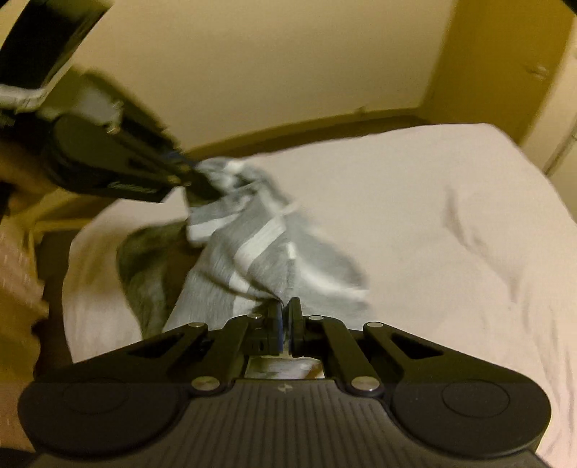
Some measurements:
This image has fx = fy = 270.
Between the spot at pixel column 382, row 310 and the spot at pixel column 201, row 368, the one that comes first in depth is the spot at pixel column 201, row 368.
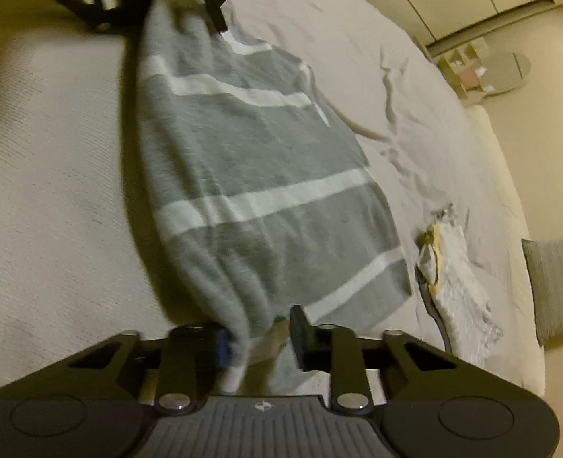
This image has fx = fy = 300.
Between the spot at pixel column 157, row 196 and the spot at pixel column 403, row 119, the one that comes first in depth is the spot at pixel column 157, row 196.
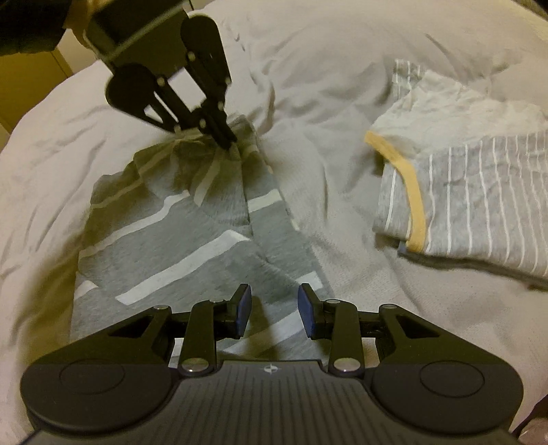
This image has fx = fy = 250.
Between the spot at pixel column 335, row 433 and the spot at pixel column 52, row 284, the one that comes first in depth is the spot at pixel column 335, row 433.
